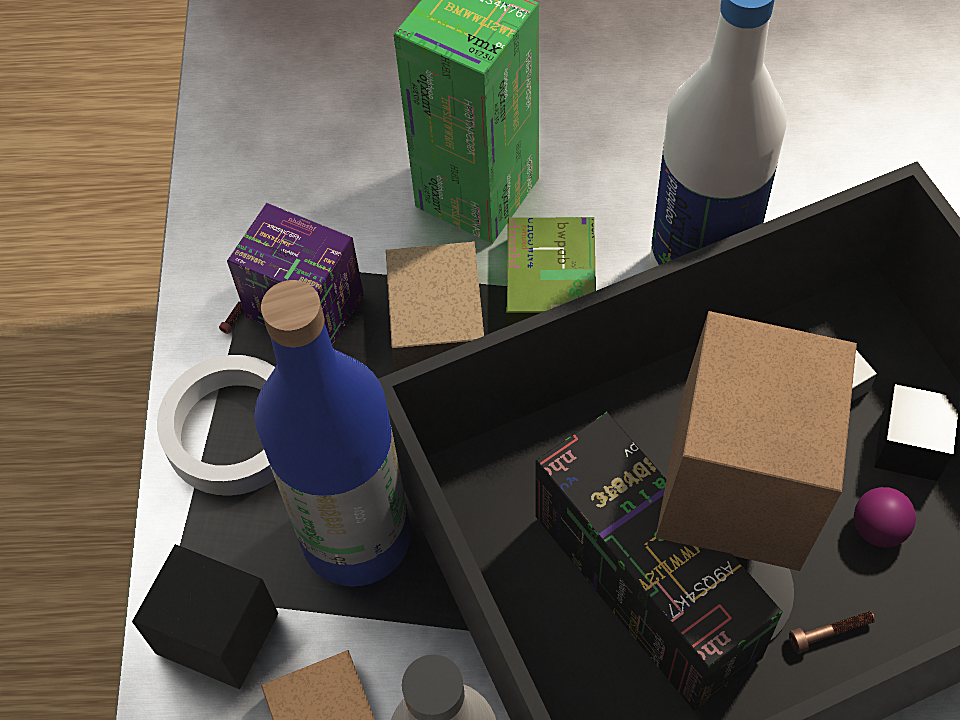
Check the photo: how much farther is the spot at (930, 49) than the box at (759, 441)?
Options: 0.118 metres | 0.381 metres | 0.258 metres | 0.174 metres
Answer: 0.381 metres
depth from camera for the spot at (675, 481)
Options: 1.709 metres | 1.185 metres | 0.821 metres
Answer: 0.821 metres
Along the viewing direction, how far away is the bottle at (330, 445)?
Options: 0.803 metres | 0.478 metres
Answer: 0.803 metres
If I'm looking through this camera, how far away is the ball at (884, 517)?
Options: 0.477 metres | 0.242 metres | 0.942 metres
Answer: 0.942 metres
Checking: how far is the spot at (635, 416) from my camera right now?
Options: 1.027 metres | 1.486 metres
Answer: 1.027 metres
